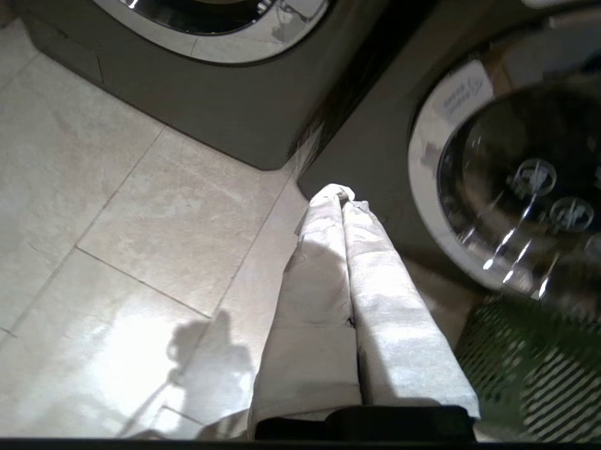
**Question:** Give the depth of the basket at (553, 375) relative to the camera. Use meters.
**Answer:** 1.084 m.

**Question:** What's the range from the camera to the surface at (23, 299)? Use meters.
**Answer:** 0.876 m.

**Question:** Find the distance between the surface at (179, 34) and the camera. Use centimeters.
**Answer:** 72.2 cm.

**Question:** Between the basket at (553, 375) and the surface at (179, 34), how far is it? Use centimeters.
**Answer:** 121.8 cm.

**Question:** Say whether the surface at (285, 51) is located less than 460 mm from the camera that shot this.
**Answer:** No.

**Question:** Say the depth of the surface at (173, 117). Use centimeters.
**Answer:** 100.7 cm.

